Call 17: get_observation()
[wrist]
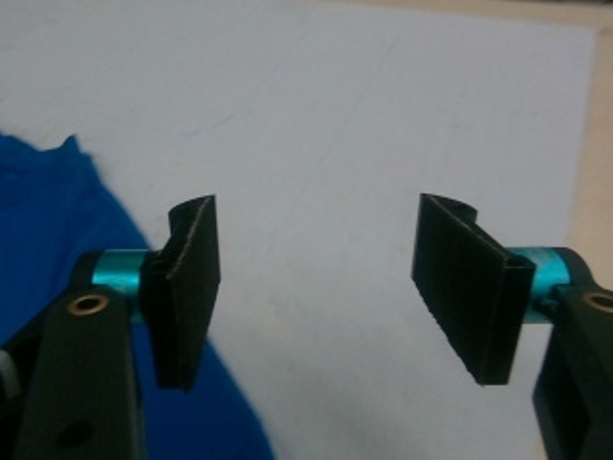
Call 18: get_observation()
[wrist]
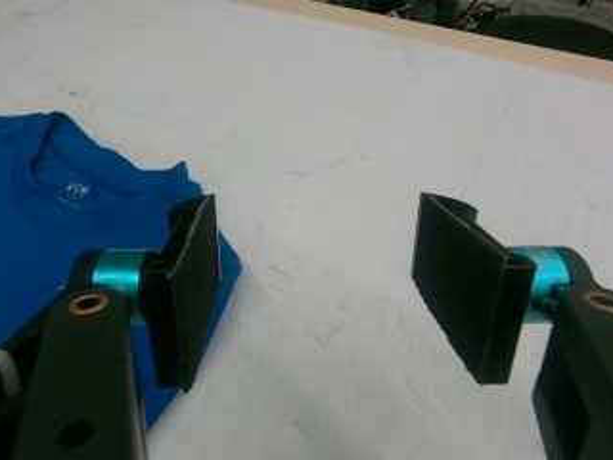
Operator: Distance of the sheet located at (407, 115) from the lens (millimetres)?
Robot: 294 millimetres
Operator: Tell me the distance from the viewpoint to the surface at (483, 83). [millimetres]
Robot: 321 millimetres
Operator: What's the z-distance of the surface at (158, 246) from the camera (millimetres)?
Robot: 208 millimetres
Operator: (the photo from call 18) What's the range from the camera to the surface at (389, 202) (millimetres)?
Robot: 239 millimetres
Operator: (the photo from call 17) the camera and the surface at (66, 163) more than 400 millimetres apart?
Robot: No
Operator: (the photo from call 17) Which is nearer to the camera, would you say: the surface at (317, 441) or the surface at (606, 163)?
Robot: The surface at (317, 441)
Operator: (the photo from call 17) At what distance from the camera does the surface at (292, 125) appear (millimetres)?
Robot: 260 millimetres
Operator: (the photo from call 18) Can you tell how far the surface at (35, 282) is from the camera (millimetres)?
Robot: 199 millimetres
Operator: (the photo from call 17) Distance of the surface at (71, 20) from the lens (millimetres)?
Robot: 401 millimetres
